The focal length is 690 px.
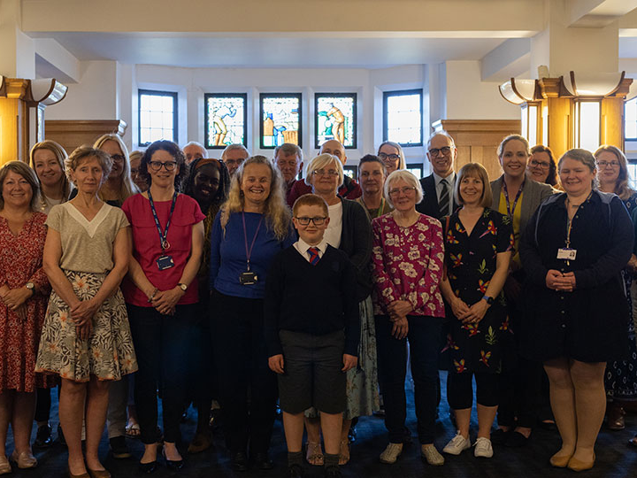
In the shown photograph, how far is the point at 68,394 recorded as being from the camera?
3.23 metres

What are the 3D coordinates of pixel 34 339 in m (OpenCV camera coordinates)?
(-1.38, 0.49, 3.33)

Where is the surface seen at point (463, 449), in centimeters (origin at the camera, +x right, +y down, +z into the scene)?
(78, 114, 377)

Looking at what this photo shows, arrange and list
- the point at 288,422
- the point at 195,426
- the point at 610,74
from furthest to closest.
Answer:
the point at 610,74 > the point at 195,426 > the point at 288,422

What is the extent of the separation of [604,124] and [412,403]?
3283 millimetres

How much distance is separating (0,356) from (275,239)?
143cm

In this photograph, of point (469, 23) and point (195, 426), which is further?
point (469, 23)

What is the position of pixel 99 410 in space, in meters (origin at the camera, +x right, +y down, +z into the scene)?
(-1.06, 0.83, 3.32)

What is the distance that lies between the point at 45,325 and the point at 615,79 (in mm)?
5345

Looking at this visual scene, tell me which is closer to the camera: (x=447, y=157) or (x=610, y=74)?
(x=447, y=157)

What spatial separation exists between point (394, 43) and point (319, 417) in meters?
6.05

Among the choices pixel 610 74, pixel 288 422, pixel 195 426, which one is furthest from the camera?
pixel 610 74

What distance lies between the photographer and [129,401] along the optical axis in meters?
4.08

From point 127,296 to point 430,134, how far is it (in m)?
7.52

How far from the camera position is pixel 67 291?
3.16 metres

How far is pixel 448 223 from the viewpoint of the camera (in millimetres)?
3769

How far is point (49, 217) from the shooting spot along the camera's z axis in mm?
3247

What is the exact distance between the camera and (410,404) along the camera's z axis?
502 cm

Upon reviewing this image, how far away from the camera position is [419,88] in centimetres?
1059

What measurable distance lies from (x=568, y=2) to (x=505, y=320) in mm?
4121

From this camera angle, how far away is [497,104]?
374 inches

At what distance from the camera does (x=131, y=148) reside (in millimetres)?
9904

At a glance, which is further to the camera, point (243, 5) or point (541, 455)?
point (243, 5)
